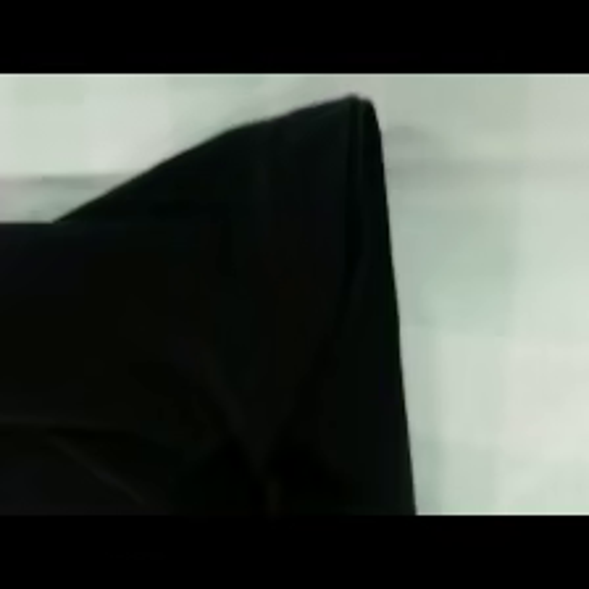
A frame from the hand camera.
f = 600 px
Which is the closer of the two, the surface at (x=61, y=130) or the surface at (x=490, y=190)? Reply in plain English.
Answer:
Comparing the surface at (x=61, y=130) and the surface at (x=490, y=190), the smaller distance from the camera belongs to the surface at (x=490, y=190).
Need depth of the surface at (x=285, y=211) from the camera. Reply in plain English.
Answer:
Along the camera's viewing axis, the surface at (x=285, y=211) is 8in out.
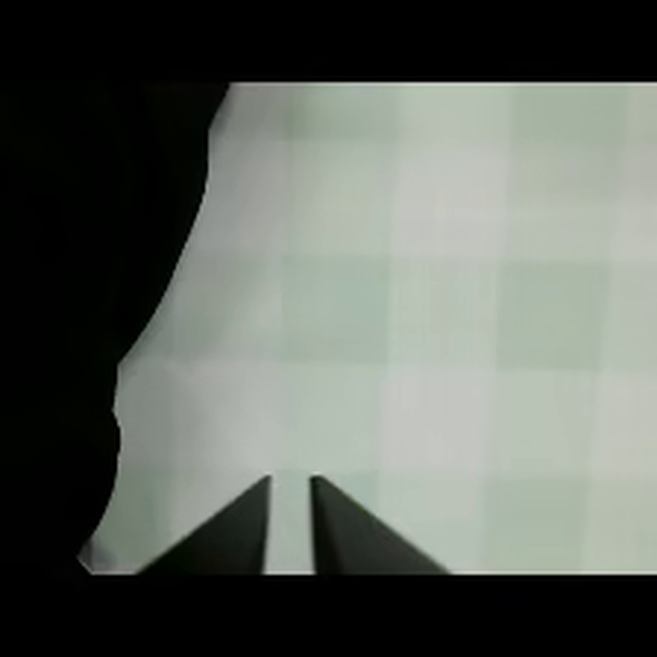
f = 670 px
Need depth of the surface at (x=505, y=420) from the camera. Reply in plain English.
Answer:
Along the camera's viewing axis, the surface at (x=505, y=420) is 10in out.
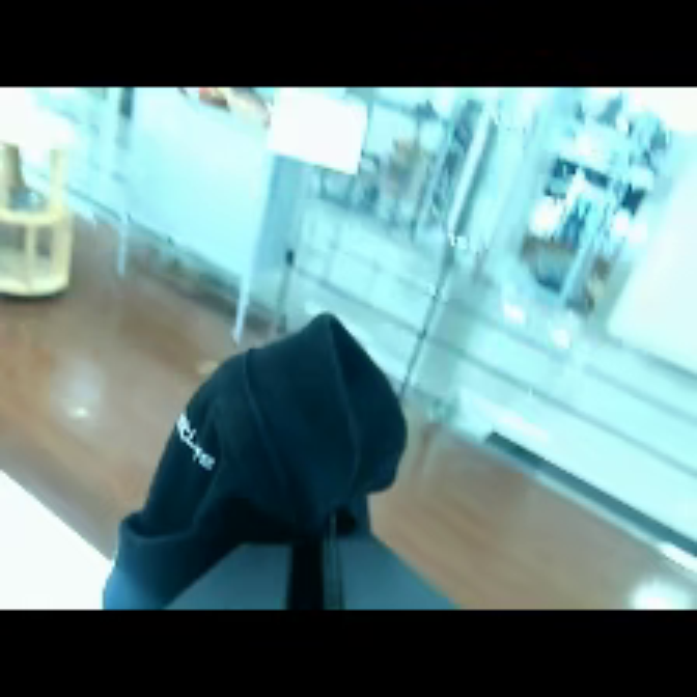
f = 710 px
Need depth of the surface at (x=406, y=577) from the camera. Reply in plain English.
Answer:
Along the camera's viewing axis, the surface at (x=406, y=577) is 6in out.
